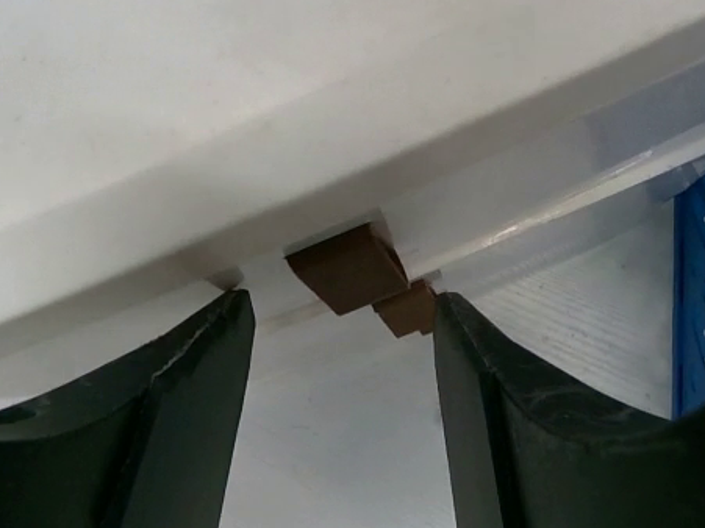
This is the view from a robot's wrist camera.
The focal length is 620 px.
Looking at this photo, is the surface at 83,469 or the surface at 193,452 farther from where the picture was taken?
The surface at 193,452

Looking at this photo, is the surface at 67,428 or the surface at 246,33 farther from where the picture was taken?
The surface at 246,33

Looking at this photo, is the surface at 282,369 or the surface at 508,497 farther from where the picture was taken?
The surface at 282,369

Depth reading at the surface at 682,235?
About 0.297 m

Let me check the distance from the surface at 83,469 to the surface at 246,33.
About 0.082 m

